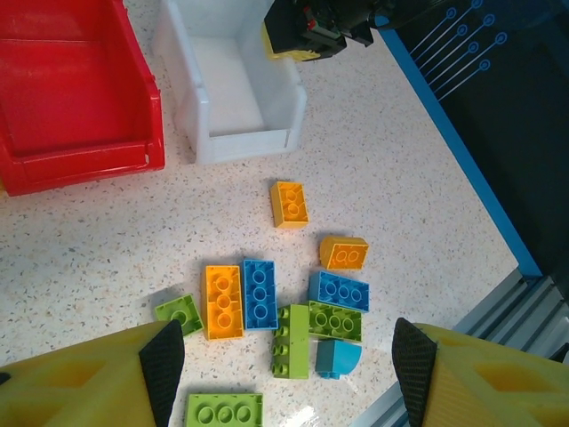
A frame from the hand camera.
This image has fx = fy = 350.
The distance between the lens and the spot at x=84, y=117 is 12.8 inches.
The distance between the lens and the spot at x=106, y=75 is 13.8 inches.
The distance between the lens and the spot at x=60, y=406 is 2.2 inches.
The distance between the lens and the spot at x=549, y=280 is 23.0 inches.
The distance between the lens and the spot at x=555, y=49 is 19.8 inches.
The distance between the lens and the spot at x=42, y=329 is 10.1 inches.
